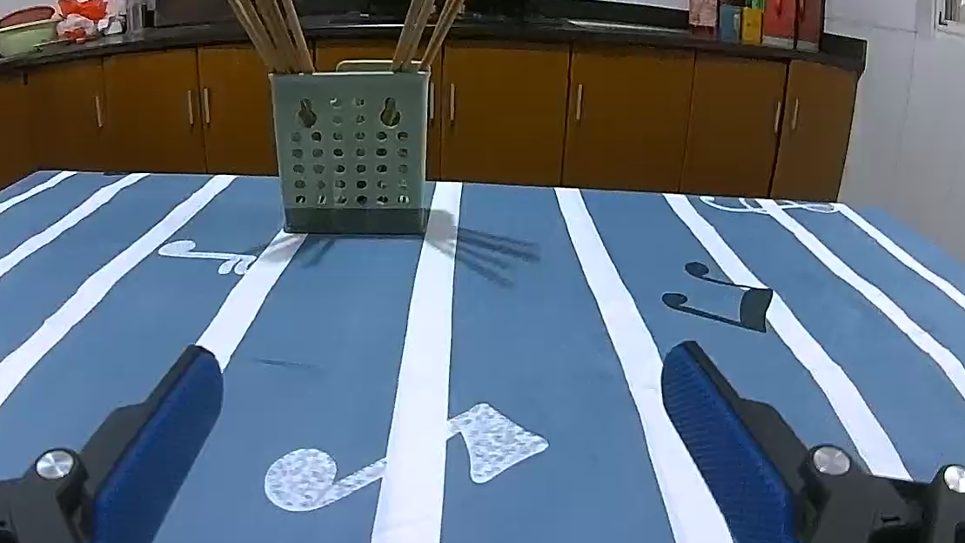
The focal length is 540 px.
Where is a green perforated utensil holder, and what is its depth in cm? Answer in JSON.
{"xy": [351, 128], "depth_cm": 44.0}
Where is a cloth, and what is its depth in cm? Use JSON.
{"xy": [443, 520], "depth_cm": 20.1}
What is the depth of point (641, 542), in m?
0.185
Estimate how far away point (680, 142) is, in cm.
163.2
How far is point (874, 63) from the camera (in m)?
1.441
